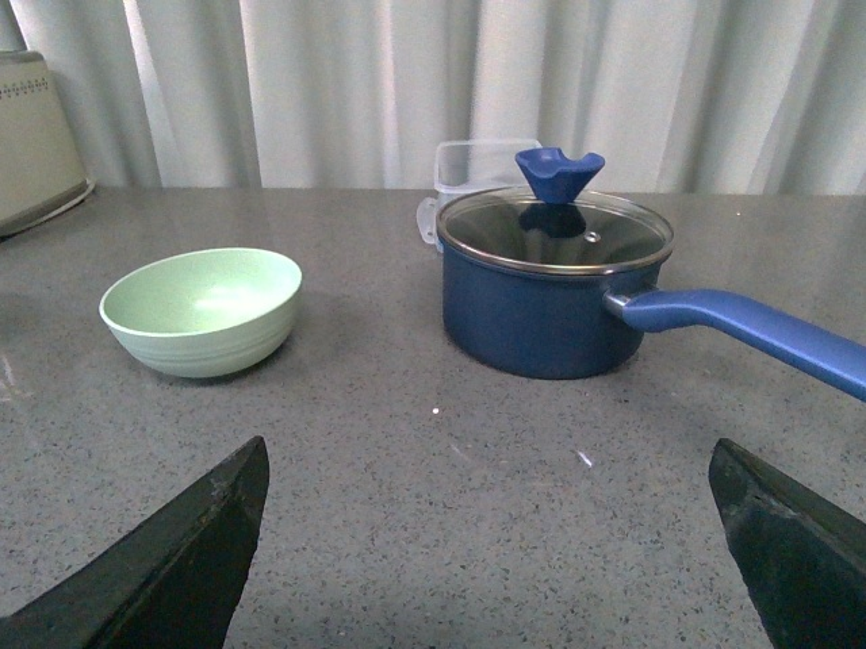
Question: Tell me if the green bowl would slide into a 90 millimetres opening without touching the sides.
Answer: No

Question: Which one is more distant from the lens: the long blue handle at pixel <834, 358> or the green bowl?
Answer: The green bowl

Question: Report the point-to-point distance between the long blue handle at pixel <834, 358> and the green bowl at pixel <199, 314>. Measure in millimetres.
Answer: ~416 millimetres

